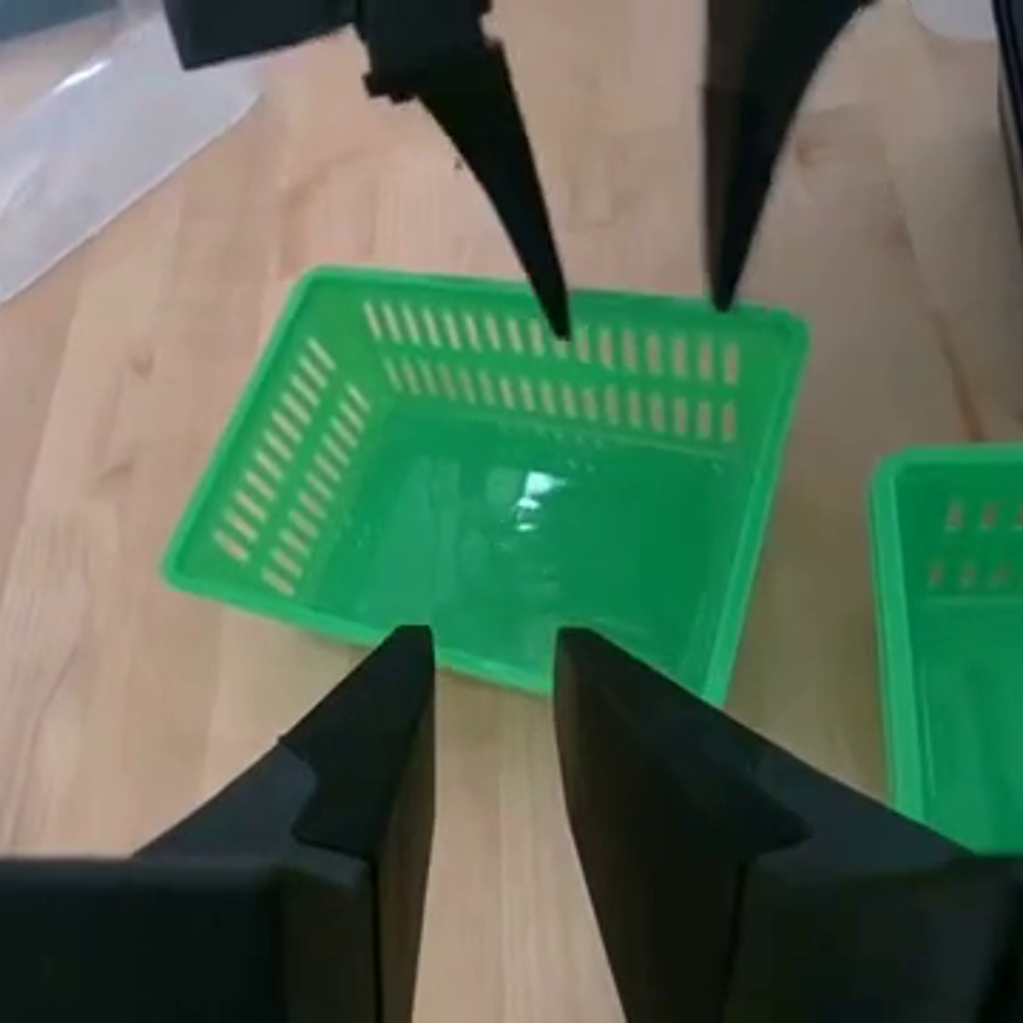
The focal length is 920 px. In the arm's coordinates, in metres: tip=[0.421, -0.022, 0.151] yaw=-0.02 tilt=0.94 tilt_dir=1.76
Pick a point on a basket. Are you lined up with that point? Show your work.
Basket: pixel (490, 527)
Spot straight below the gripper: (624, 902)
Error right in the picture ≈ -0.029 m
Error up in the picture ≈ 0.113 m
Picture right, in the arm's axes = (cos(yaw), sin(yaw)) = (cos(-0.02), sin(-0.02)) = (1.000, -0.020)
Picture up, in the arm's axes = (-sin(yaw), cos(yaw)) = (0.020, 1.000)
Move = error right · picture right + error up · picture up = -0.029 · (1.000, -0.020) + 0.113 · (0.020, 1.000) = (-0.027, 0.114) m
Target = tip + move = (0.421, -0.022) + (-0.027, 0.114) = (0.394, 0.092) m
Length of the move = √((-0.027)² + 0.114²) = 0.117 m
Lined up (within 0.02 m)? 0.117 ≥ 0.02, so no
